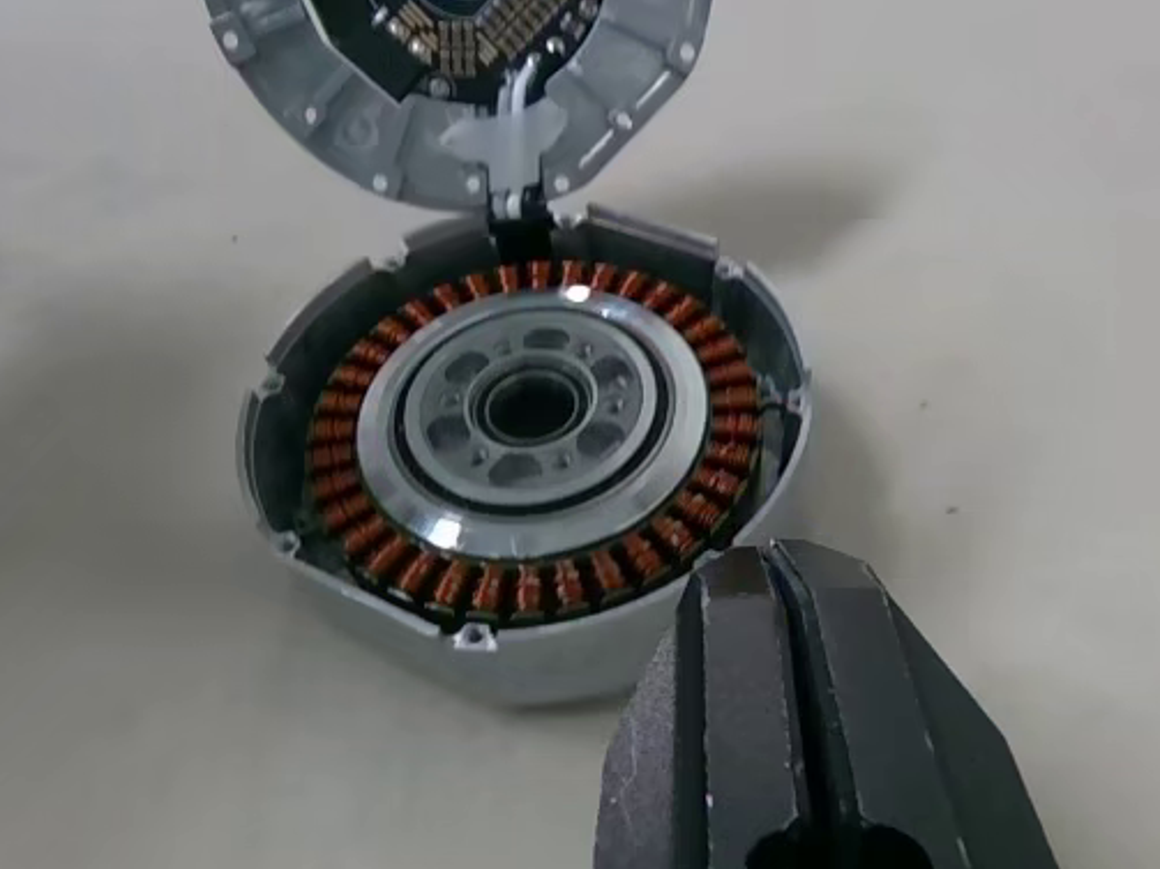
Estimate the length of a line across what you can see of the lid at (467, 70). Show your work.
Physical span ≈ 8.3 cm
Edges: (238, 70), (690, 70)
Apparent span = 690 − 238 = 452 px
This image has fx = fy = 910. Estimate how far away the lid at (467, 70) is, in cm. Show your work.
Depth = focal length × physical span ÷ apparent span = 910 × 8.3 ÷ 452 = 16.7 cm
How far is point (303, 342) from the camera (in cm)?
16.3
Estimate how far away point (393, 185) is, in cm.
17.5
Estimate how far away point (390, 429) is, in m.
0.155
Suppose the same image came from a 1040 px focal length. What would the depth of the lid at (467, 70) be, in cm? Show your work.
Depth = focal length × physical span ÷ apparent span = 1040 × 8.3 ÷ 452 = 19.1 cm
